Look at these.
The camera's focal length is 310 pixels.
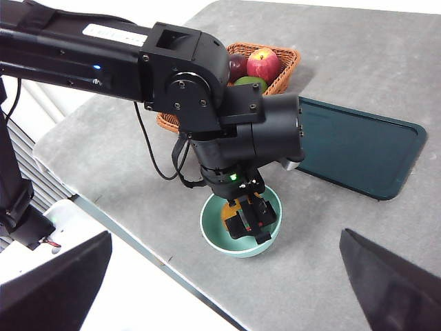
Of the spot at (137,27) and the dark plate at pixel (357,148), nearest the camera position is the spot at (137,27).
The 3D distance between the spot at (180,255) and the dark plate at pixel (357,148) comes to 344 millimetres.
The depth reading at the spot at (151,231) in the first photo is 535 millimetres.
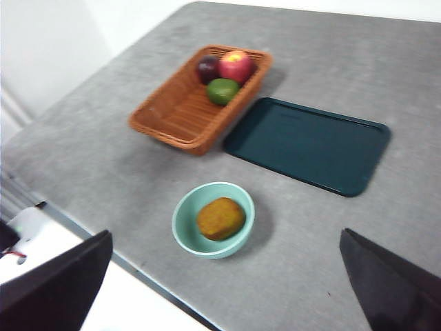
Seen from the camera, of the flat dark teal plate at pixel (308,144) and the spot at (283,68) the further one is the spot at (283,68).
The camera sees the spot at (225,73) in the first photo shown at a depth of 276 millimetres.
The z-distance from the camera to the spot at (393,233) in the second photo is 431 millimetres.
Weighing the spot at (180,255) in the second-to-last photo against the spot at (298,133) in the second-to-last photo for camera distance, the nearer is the spot at (298,133) in the second-to-last photo.
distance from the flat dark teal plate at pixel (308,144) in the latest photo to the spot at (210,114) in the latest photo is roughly 221 millimetres
